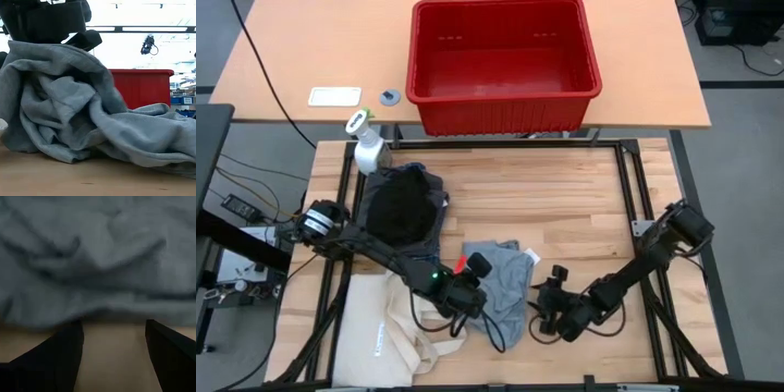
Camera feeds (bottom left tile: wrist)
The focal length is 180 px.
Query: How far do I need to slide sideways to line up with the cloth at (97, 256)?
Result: Left 1.1 cm
